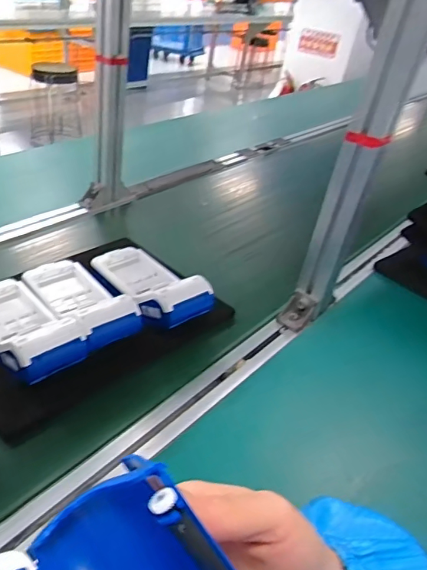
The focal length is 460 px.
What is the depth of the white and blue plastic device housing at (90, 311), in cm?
60.7
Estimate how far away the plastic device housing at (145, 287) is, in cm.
65.5
